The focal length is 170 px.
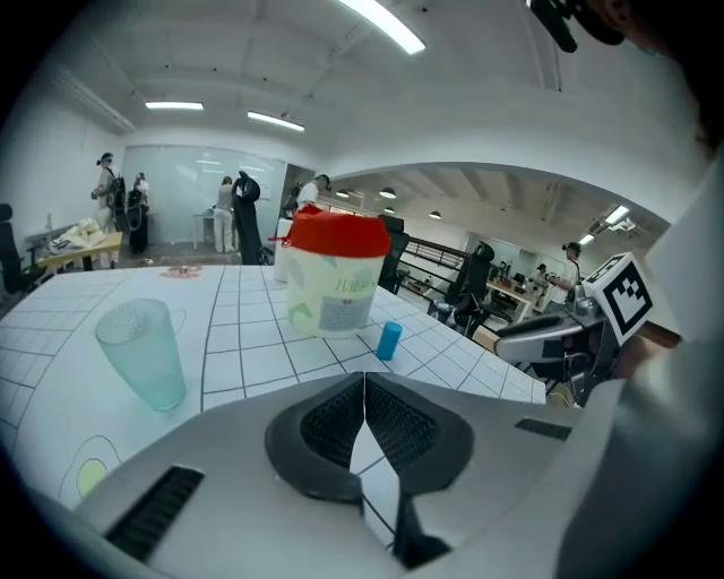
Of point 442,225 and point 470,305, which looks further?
point 442,225

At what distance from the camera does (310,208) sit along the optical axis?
31.3cm

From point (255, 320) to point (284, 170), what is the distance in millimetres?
5028

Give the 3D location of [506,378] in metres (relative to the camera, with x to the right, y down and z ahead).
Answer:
(0.296, 0.184, 0.269)

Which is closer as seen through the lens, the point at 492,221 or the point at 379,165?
the point at 379,165

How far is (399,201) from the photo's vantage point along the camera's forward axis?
492.3cm

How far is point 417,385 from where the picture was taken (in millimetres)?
86

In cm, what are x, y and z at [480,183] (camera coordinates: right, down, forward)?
(262.3, -237.7, 303.5)

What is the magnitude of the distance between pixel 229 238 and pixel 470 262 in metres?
4.06

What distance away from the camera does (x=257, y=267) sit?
0.53 metres

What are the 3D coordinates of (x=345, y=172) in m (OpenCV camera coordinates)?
(-0.417, -2.810, 3.623)

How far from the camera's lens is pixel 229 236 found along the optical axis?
287.1 cm

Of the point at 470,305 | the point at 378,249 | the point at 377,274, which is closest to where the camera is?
the point at 378,249

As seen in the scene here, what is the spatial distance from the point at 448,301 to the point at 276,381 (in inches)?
85.71

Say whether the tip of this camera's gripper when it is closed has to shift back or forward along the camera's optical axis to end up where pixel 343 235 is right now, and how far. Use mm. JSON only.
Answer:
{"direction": "forward", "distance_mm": 120}

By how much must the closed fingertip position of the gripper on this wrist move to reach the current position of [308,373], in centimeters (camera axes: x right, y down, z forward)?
(-8.2, 6.1, 10.3)

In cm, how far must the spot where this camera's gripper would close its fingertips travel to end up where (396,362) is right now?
18.7

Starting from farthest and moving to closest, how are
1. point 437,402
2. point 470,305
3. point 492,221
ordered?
point 492,221 > point 470,305 > point 437,402

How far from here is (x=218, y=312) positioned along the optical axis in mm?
269

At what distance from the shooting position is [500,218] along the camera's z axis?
3.67 m

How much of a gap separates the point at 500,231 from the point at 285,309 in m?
5.39

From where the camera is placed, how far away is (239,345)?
219 mm

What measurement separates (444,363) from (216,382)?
36.0cm

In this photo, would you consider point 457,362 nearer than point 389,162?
Yes

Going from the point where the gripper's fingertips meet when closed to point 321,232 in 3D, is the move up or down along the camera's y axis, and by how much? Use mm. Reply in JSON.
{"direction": "up", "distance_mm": 133}

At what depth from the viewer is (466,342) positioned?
38.3cm

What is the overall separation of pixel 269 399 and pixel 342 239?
0.21 m
